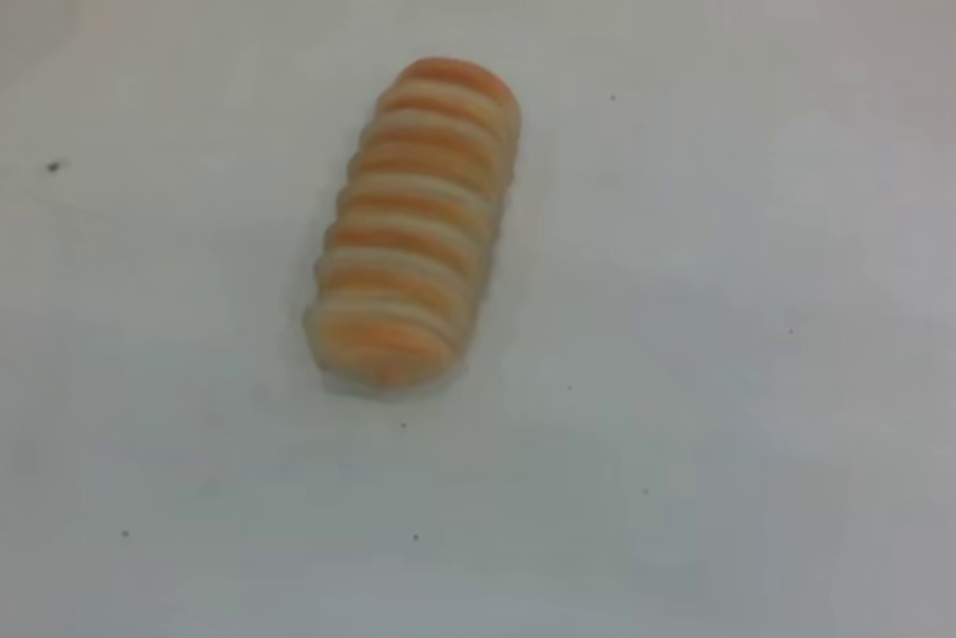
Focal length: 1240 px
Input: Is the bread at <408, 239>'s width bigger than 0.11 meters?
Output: Nope
